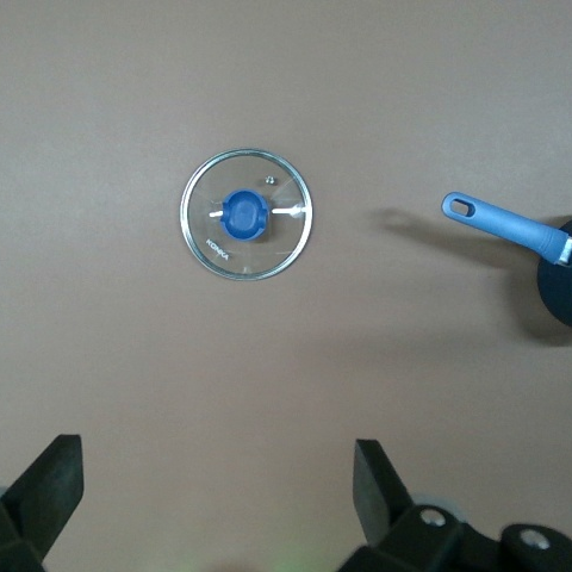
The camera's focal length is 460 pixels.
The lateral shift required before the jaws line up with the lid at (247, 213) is 0.3 inches right.
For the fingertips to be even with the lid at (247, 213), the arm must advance 15.9 inches.
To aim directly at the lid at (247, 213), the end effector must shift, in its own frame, up.
